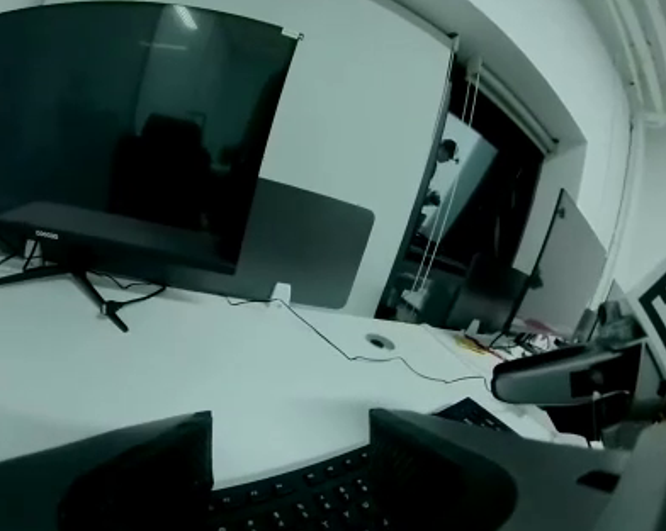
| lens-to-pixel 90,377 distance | 0.192 meters |
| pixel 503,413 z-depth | 0.398 meters |
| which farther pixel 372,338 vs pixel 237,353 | Pixel 372,338 |
